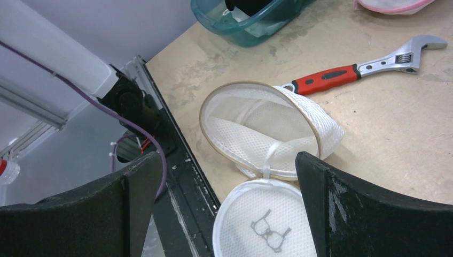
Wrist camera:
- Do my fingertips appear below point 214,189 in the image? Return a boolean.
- False.
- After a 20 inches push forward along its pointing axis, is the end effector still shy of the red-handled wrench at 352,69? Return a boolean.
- False
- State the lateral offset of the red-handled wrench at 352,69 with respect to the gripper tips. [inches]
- Right 8.0 inches.
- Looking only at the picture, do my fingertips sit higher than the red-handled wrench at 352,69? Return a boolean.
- False.
